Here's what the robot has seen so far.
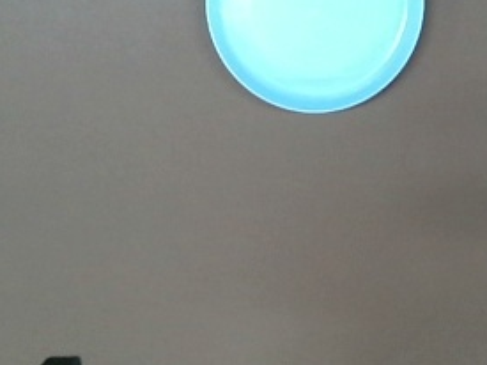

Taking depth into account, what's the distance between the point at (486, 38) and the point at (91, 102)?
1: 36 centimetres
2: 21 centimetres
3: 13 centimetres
1: 36 centimetres
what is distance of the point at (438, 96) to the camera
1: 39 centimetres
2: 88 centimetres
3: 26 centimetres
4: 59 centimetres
4: 59 centimetres
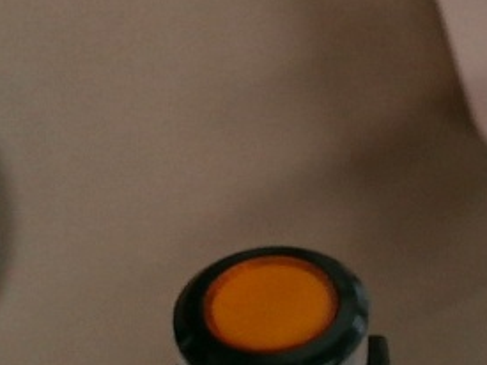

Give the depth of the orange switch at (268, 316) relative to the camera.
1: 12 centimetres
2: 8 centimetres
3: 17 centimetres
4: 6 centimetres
1: 12 centimetres
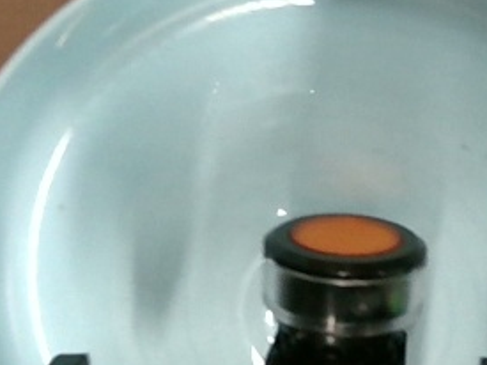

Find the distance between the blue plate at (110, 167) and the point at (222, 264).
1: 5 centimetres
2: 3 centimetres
2: 3 centimetres
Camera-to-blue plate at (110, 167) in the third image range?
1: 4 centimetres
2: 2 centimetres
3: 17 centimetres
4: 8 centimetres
3: 17 centimetres
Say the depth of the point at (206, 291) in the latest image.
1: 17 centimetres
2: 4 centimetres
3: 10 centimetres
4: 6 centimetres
1: 17 centimetres
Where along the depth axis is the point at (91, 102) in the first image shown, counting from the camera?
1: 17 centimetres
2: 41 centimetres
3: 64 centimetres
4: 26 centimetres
3: 64 centimetres
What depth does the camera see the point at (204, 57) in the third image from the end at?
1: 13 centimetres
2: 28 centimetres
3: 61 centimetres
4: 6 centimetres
3: 61 centimetres
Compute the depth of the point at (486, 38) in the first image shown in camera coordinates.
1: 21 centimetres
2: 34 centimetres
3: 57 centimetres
3: 57 centimetres
